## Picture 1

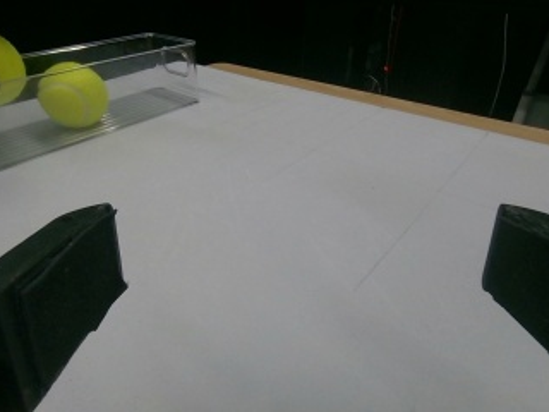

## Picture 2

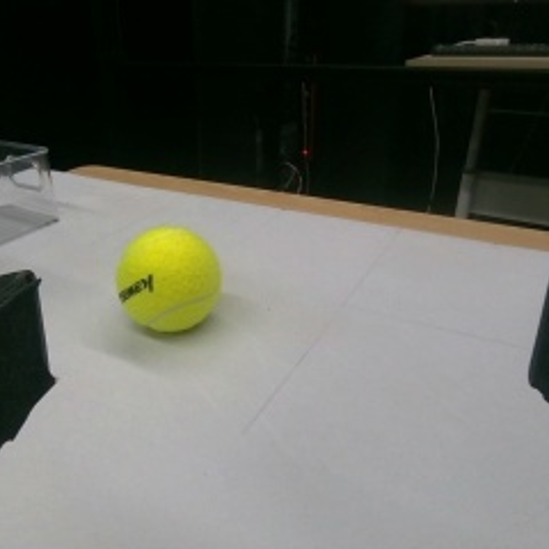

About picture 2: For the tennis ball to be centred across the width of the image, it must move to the right.
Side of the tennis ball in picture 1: left.
